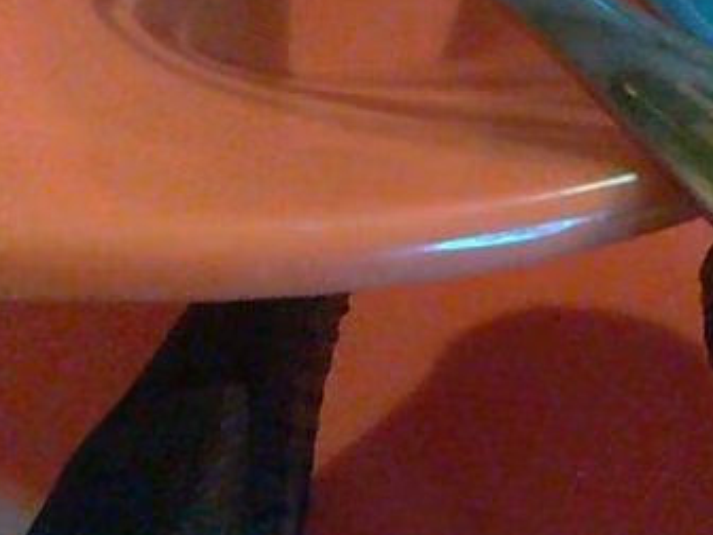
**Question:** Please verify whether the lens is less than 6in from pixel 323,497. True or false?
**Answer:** true

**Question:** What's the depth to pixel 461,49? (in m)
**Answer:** 0.10m

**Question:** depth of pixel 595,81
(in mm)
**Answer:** 59mm

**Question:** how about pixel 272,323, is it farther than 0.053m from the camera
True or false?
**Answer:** true

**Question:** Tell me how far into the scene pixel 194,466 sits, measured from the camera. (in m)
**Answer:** 0.07m

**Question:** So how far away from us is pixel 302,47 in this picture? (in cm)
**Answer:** 12cm

